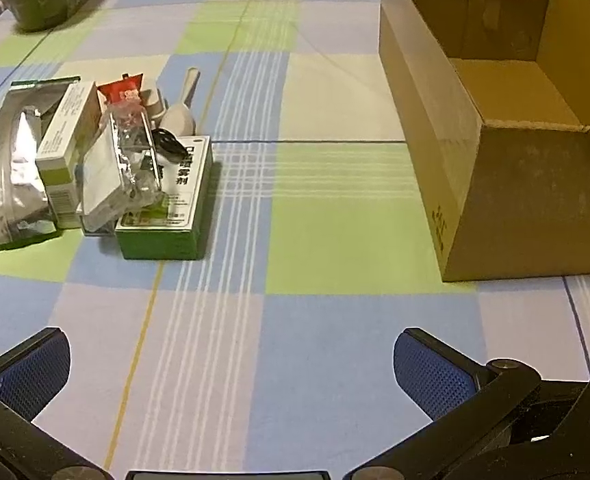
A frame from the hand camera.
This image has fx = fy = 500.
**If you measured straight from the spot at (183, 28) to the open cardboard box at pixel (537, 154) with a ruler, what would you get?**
Estimated: 20.4 in.

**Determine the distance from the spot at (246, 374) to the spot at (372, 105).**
It comes to 12.3 in.

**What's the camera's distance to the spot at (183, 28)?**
About 24.8 in from the camera.

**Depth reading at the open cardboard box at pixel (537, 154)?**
I'd say 10.5 in.

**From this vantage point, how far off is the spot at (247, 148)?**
About 17.9 in from the camera.

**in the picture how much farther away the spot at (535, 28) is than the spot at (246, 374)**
9.1 in more distance.

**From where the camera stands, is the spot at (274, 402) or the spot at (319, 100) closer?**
Going with the spot at (274, 402).

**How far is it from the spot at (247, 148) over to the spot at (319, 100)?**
My estimate is 4.1 in.

